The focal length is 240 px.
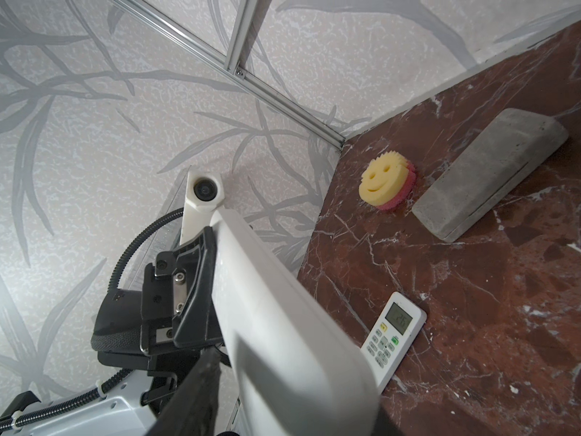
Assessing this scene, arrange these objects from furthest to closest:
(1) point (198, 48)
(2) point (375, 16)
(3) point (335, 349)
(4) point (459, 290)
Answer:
(1) point (198, 48)
(2) point (375, 16)
(4) point (459, 290)
(3) point (335, 349)

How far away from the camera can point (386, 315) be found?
1.250ft

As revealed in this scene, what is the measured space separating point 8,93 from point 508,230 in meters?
0.950

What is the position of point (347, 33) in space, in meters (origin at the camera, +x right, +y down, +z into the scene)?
(0.111, -0.343, 0.503)

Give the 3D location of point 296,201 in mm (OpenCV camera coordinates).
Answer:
(15, -47, 786)

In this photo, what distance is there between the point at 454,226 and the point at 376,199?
0.491 ft

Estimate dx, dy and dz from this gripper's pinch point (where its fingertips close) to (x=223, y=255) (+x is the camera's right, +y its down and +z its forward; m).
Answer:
(-0.023, -0.034, 0.021)

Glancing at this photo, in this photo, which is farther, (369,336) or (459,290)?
(369,336)

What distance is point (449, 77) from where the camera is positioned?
20.04 inches

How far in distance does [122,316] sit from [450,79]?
2.072 ft

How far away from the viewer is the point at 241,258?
100 mm

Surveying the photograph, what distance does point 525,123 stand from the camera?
0.997ft

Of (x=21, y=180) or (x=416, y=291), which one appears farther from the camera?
(x=21, y=180)

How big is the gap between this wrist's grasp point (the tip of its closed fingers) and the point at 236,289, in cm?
2.7

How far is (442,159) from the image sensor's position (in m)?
0.429

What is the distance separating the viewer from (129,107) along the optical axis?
59.9 cm

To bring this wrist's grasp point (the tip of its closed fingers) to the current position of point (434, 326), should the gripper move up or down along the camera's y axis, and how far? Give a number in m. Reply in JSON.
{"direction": "down", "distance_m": 0.080}

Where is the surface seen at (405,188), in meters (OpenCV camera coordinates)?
(0.200, -0.048, 0.454)

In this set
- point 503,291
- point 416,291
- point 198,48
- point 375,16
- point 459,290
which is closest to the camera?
point 503,291

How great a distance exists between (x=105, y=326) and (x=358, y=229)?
0.463 metres

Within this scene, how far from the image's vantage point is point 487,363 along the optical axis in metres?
0.273

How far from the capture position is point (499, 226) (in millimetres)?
316

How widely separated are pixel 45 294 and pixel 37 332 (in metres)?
0.085

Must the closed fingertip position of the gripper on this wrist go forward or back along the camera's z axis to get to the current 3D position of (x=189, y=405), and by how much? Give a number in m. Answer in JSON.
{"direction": "back", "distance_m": 0.030}

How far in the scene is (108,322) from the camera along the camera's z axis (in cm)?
20.9

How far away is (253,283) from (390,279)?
0.386 m

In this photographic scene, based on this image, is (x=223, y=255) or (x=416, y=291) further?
(x=416, y=291)
